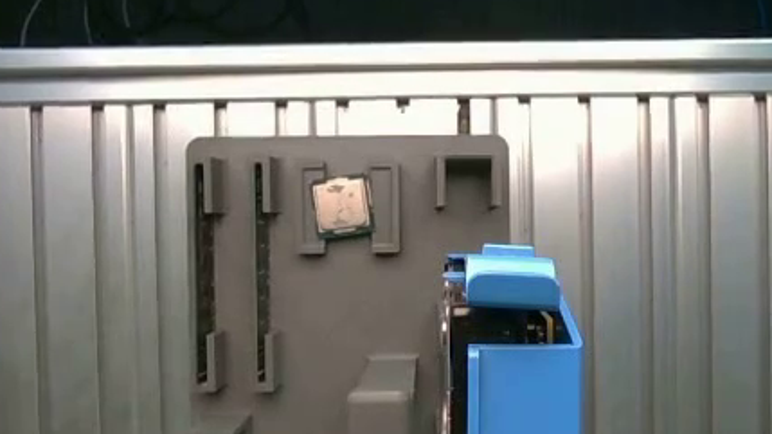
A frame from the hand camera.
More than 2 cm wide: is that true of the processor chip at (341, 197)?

yes

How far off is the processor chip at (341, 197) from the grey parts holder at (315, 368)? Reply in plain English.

The distance separating the grey parts holder at (315, 368) and the processor chip at (341, 197) is roughly 11.2 cm.

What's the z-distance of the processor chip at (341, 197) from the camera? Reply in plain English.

The estimated depth of the processor chip at (341, 197) from the camera is 44.8 cm.

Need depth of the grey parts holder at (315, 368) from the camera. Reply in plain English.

From the lens, the grey parts holder at (315, 368) is about 46.1 cm away.

